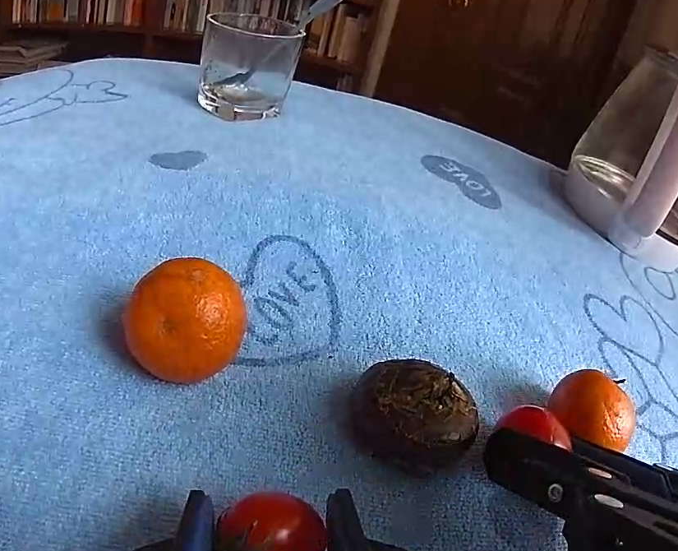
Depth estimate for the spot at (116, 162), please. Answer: The depth is 25.9 centimetres.
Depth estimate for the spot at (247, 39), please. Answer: The depth is 33.0 centimetres.
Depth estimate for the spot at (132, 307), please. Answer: The depth is 14.4 centimetres.
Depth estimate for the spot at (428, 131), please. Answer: The depth is 45.8 centimetres.
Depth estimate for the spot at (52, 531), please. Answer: The depth is 10.2 centimetres.
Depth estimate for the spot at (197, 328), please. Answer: The depth is 14.4 centimetres.
